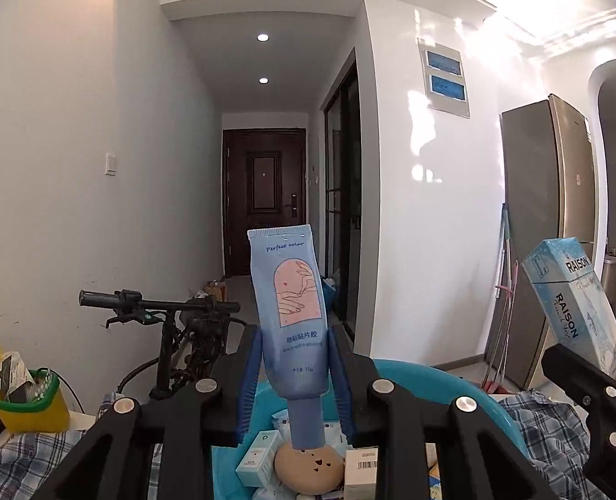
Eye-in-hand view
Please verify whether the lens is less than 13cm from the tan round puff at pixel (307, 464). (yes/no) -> no
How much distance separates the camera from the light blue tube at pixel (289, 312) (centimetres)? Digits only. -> 12.2
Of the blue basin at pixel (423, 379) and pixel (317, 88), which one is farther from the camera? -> pixel (317, 88)
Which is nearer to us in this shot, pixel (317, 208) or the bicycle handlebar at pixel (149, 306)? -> bicycle handlebar at pixel (149, 306)
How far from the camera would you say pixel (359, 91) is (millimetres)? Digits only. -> 1531
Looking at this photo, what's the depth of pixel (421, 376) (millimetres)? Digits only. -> 348
